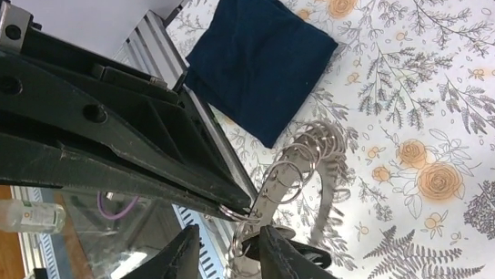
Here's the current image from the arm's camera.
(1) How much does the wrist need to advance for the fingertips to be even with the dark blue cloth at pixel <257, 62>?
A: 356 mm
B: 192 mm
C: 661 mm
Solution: A: 356 mm
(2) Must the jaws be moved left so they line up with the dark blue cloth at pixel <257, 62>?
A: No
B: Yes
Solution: A: No
